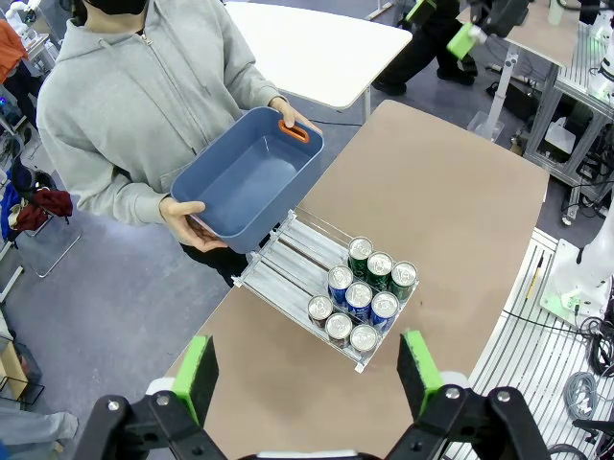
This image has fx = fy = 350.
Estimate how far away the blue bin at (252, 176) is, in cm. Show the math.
Actual size ≈ 28.8 cm
Opposite edges: (204, 225), (300, 124)
Size in the image = √((300 − 204)² + (225 − 124)²) = 139 px
Depth = focal length × actual size ÷ size in the image = 350 × 28.8 ÷ 139 = 72.5 cm
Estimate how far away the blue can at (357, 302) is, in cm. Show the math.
Actual size ≈ 4.6 cm
Opposite edges: (346, 302), (370, 302)
Size in the image = 370 − 346 = 24 px
Depth = focal length × actual size ÷ size in the image = 350 × 4.6 ÷ 24 = 67.1 cm
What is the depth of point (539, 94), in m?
2.156
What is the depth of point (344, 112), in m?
2.347
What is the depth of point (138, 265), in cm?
196.5
